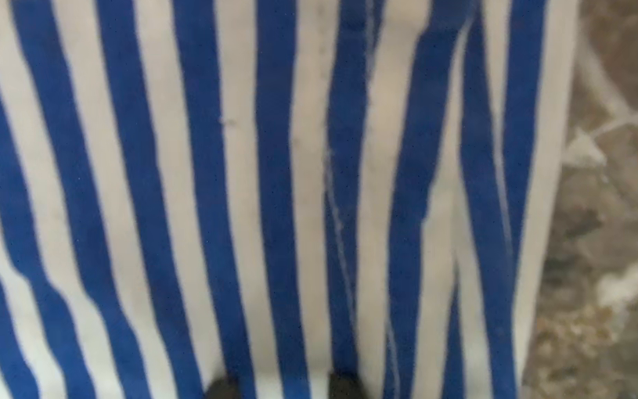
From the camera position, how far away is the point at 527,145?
79 millimetres

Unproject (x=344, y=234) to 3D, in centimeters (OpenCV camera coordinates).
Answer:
(0.4, 0.4, 8.4)

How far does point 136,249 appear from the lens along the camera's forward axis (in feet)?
0.277

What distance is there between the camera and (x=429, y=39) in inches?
2.70

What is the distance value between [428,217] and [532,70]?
2.5cm

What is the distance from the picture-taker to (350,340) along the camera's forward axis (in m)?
0.093

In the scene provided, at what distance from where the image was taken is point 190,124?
74 mm

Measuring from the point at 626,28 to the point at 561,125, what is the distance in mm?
15

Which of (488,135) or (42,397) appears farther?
(42,397)

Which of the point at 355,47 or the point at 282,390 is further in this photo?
the point at 282,390

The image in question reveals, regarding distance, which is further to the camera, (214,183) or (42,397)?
(42,397)

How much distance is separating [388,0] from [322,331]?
0.170ft

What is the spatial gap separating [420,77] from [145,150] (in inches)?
1.60

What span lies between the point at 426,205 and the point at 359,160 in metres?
0.012

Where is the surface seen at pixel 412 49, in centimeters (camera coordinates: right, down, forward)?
(1.2, -1.9, 6.9)

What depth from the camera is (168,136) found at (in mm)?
75

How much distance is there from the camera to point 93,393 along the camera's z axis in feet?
0.329

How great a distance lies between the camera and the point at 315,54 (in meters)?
0.069

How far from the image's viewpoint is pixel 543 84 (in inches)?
2.90

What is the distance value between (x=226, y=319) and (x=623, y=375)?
7.2 centimetres

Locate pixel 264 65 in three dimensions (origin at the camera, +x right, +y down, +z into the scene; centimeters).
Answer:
(-0.7, -1.7, 7.0)
